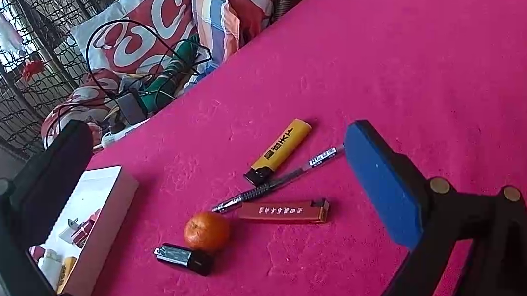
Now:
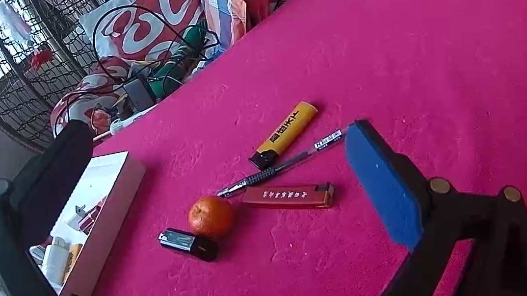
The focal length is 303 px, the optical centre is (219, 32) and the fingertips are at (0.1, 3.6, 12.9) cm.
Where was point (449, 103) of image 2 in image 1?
[442, 121]
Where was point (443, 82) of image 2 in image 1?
[436, 100]
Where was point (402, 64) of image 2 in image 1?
[395, 83]
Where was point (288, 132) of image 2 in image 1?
[282, 149]
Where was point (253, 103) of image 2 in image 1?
[247, 119]
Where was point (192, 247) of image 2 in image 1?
[188, 262]
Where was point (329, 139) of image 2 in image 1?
[324, 156]
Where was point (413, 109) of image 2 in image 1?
[406, 126]
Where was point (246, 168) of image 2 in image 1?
[240, 184]
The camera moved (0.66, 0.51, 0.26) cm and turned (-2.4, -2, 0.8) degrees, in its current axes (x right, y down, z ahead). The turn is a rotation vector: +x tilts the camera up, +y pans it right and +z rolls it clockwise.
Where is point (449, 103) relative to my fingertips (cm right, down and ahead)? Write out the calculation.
Match in image 1: (442, 121)
Lens distortion: too large to triangulate
Estimated depth ≈ 17.3 cm
Right of the camera ≈ 17.2 cm
Down from the camera ≈ 5.3 cm
Offset = (right, down, depth) - fingertips = (17.2, 5.3, 17.3) - (0.1, 3.6, 12.9) = (17.1, 1.7, 4.4) cm
Between the fingers? no
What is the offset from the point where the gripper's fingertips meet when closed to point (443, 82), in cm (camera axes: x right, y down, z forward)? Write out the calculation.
Match in image 1: (436, 100)
Lens distortion: too large to triangulate
Estimated depth ≈ 19.0 cm
Right of the camera ≈ 17.9 cm
Down from the camera ≈ 3.9 cm
Offset = (right, down, depth) - fingertips = (17.9, 3.9, 19.0) - (0.1, 3.6, 12.9) = (17.8, 0.3, 6.1) cm
Between the fingers? no
